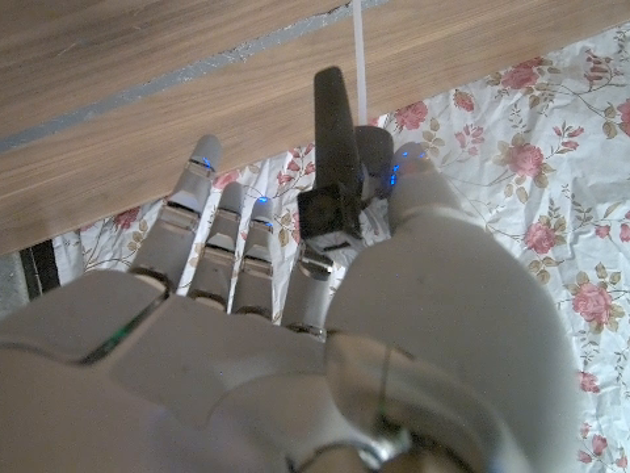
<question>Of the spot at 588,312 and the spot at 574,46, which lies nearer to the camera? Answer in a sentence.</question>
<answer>In this photo, of the spot at 588,312 and the spot at 574,46, the one closer to the camera is the spot at 588,312.</answer>
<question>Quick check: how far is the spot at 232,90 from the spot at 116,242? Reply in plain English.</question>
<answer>Straight-line distance, the spot at 232,90 to the spot at 116,242: 15.1 in.</answer>
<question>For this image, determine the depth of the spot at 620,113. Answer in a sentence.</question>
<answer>From the lens, the spot at 620,113 is about 21.9 in away.</answer>
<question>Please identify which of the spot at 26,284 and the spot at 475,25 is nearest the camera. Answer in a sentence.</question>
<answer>Between the spot at 475,25 and the spot at 26,284, the nearer to the camera turns out to be the spot at 475,25.</answer>
